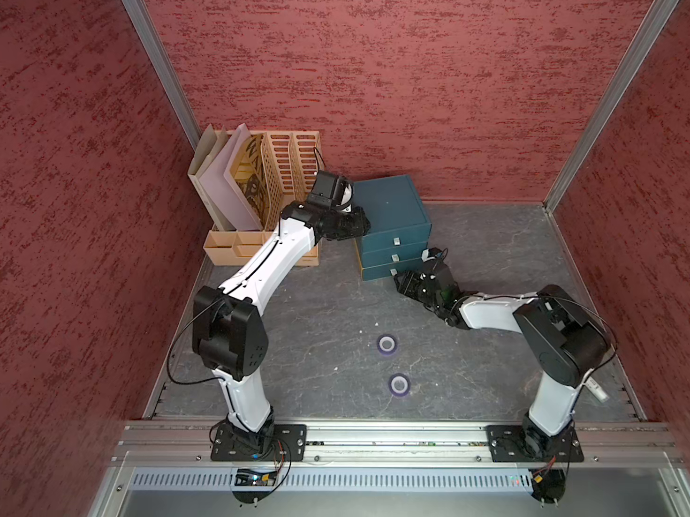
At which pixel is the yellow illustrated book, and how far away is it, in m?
(245, 173), 0.987 m
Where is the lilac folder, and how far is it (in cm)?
(211, 177), 90.1 cm
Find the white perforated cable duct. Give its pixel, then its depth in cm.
(228, 479), 71.8 cm
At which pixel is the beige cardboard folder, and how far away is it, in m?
(211, 143), 0.975 m
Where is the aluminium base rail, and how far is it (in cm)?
(337, 445), 76.9 cm
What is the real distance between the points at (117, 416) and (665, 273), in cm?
128.1
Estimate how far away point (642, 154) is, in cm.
85.4
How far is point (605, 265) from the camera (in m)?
0.98
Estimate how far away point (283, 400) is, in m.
0.81
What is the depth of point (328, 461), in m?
0.73
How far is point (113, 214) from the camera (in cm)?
73.3
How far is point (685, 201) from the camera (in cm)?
73.6
